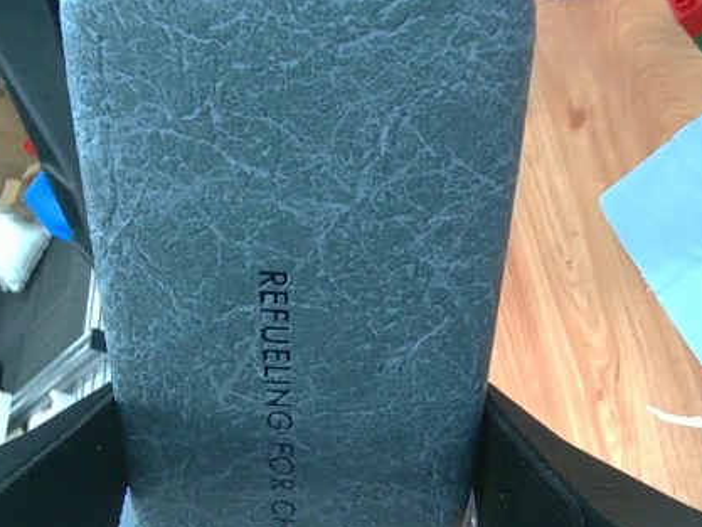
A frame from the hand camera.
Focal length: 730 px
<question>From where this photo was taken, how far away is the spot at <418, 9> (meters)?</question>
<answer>0.094</answer>
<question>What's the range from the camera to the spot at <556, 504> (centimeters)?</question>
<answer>9.1</answer>
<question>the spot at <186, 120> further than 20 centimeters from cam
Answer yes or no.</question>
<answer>no</answer>
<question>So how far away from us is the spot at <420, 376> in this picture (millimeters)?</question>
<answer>115</answer>
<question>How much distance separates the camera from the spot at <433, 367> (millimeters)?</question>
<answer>114</answer>
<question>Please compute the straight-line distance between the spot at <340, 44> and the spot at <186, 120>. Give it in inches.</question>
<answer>0.9</answer>
